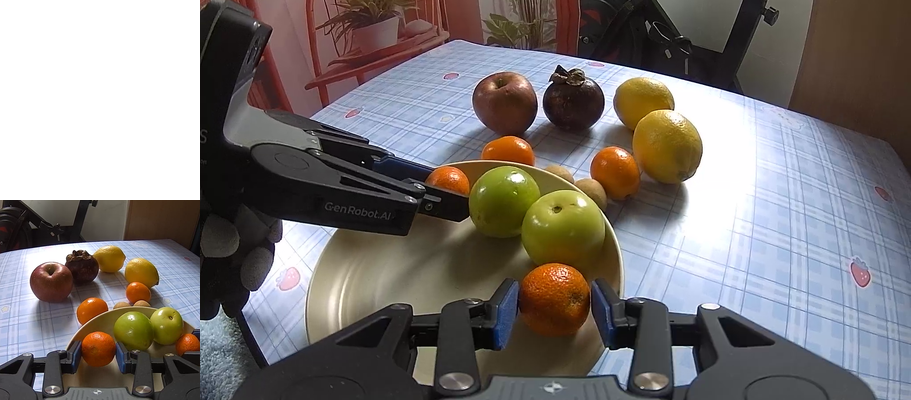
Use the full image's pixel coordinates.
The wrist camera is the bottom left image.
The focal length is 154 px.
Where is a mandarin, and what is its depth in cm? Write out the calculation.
Pixel: (98, 348)
Endpoints: (98, 331), (98, 367)
Size in pixels = 367 − 331 = 36 px
True size ≈ 3.5 cm
Distance from the camera = focal length × true size ÷ size in pixels = 154 × 3.5 ÷ 36 = 15.0 cm
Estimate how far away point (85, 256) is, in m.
0.252
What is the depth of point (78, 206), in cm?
80.6
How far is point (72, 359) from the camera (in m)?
0.111
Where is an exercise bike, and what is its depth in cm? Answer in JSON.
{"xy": [29, 224], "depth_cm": 91.2}
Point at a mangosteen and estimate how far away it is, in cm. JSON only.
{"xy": [82, 266], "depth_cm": 24.9}
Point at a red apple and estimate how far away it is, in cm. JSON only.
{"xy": [51, 281], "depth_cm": 20.5}
